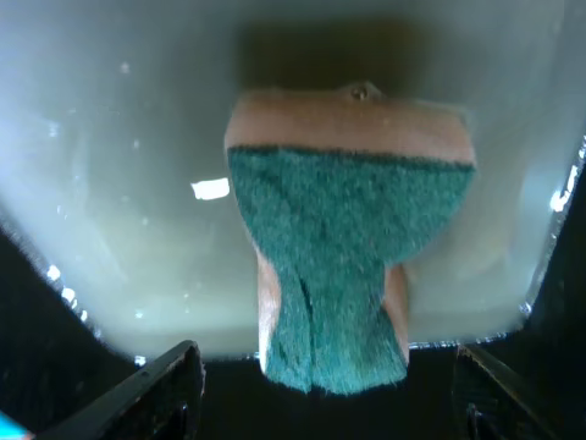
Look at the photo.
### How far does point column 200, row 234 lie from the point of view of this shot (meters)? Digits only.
0.13

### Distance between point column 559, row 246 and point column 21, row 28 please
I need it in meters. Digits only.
0.16

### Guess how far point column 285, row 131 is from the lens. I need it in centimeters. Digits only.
8

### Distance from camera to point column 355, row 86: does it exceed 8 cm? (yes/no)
yes

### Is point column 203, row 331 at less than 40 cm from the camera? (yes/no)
yes

